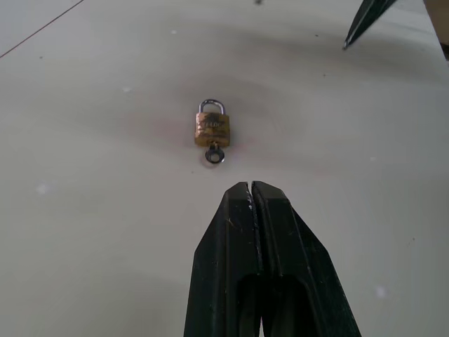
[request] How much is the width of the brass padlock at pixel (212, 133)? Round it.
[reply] Approx. 2 centimetres.
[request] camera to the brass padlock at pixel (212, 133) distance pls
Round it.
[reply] Approx. 18 centimetres.
